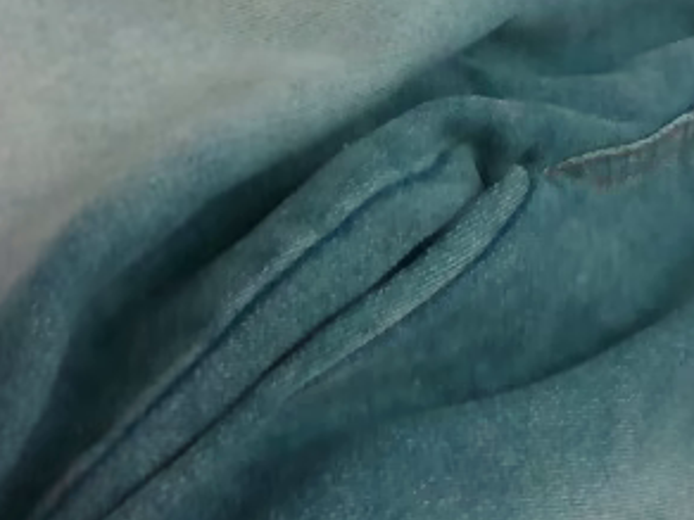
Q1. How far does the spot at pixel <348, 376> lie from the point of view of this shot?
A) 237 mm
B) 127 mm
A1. A) 237 mm

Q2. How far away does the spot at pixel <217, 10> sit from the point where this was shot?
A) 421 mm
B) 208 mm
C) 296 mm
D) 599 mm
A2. C) 296 mm

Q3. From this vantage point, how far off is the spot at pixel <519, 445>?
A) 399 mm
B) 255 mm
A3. B) 255 mm

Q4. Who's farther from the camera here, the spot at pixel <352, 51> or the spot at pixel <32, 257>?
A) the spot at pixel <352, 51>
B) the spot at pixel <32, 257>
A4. A) the spot at pixel <352, 51>

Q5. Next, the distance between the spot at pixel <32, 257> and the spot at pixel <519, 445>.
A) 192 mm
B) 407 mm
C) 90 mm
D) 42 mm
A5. C) 90 mm

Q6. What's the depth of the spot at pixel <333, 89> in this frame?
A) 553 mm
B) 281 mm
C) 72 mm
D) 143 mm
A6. B) 281 mm

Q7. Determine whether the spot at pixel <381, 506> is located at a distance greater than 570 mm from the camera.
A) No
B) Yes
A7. A) No

